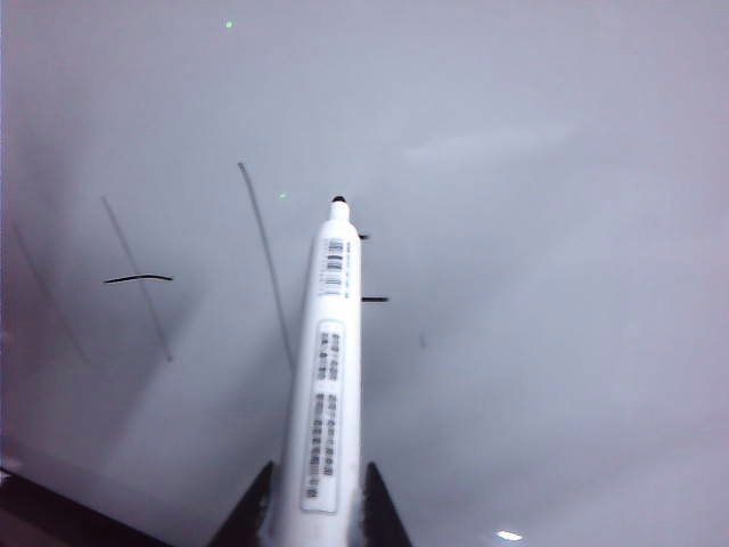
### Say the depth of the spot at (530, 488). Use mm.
Measured from the camera, the spot at (530, 488) is 232 mm away.

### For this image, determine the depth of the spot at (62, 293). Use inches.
The z-distance from the camera to the spot at (62, 293) is 14 in.

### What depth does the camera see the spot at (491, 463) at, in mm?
The distance from the camera to the spot at (491, 463) is 236 mm.

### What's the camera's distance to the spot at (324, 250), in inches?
The camera is separated from the spot at (324, 250) by 5 in.

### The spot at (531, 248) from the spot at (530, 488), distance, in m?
The 3D distance between the spot at (531, 248) and the spot at (530, 488) comes to 0.12 m.

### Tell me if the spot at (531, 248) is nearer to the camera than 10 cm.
no

